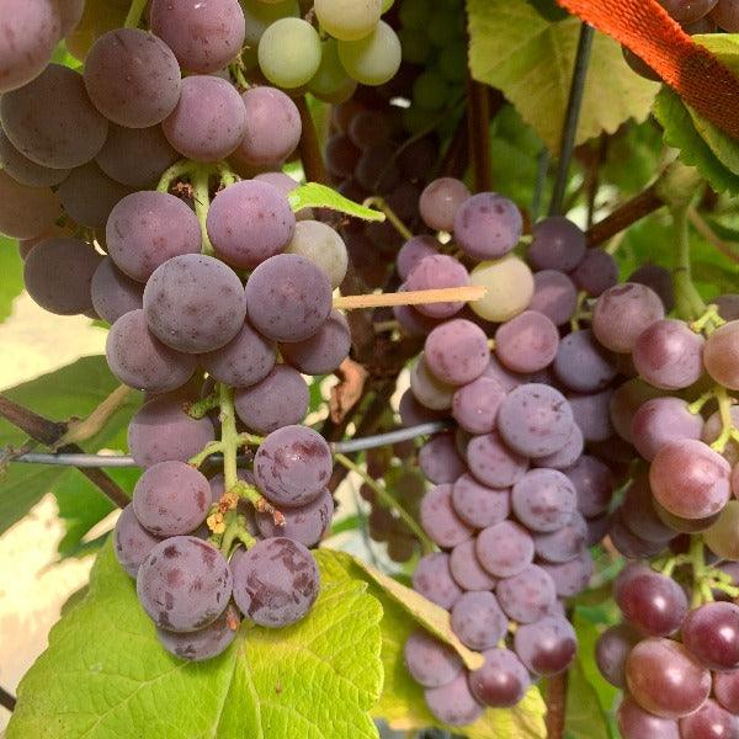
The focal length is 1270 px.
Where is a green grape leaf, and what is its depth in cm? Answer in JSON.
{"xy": [211, 694], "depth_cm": 26.4}
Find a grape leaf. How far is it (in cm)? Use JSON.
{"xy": [408, 691], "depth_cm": 33.1}
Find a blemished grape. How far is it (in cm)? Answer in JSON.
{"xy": [195, 303], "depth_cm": 22.1}
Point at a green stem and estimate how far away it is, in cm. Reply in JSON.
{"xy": [388, 501], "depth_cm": 36.0}
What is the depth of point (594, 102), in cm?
34.6
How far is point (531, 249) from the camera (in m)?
0.30
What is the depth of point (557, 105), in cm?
33.3
